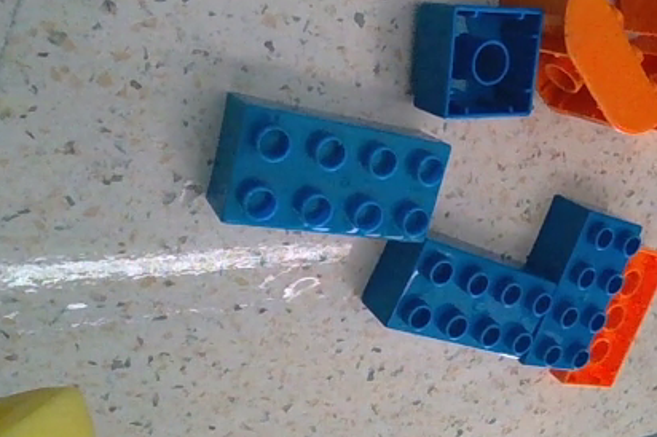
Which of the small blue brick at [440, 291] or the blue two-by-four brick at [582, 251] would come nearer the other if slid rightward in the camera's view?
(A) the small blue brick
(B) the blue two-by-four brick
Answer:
A
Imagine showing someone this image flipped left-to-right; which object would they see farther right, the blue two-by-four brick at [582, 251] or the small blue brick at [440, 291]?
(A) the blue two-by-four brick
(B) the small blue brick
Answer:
B
